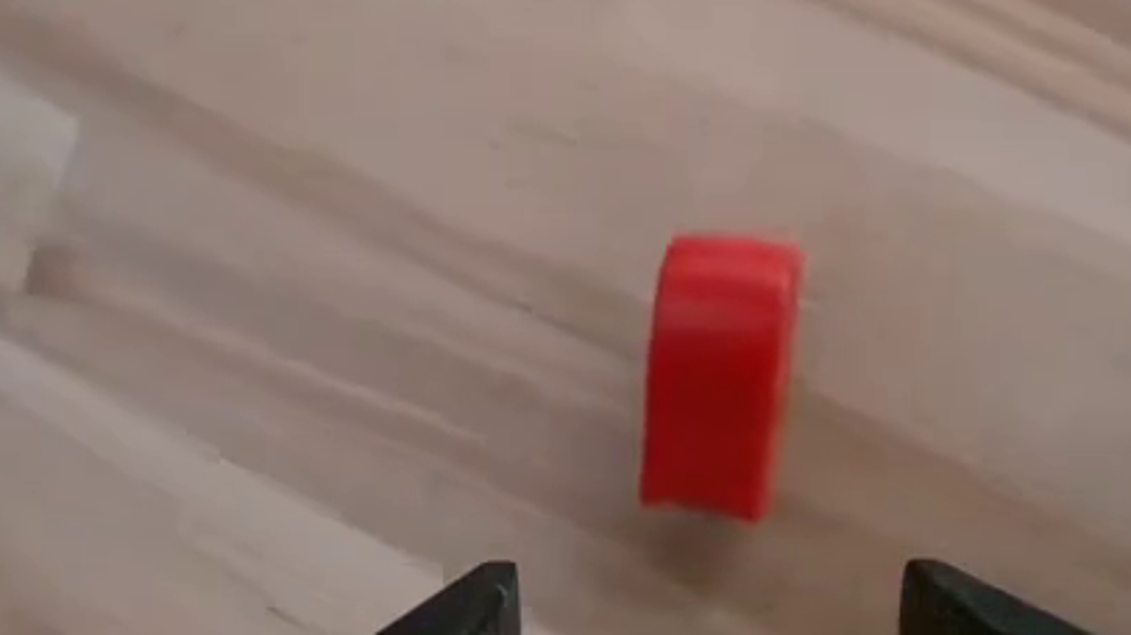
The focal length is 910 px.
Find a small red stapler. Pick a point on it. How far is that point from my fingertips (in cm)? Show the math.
Where the fingertips would meet: at (725, 595), depth: about 10.9 cm
Small red stapler: at (720, 371), depth: about 11.9 cm
Forward = object depth - fingertip depth = 11.9 - 10.9 = 1.0 cm
Right of the fingertips: about 0.0 cm
Down from the fingertips: about -2.8 cm
Distance = sqrt(forward^2 + right^2 + down^2) = sqrt(1.0^2 + 0.0^2 + (-2.8)^2) = 3.0 cm
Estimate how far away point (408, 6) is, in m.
0.154
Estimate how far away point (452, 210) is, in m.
0.153
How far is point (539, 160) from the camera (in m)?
0.149
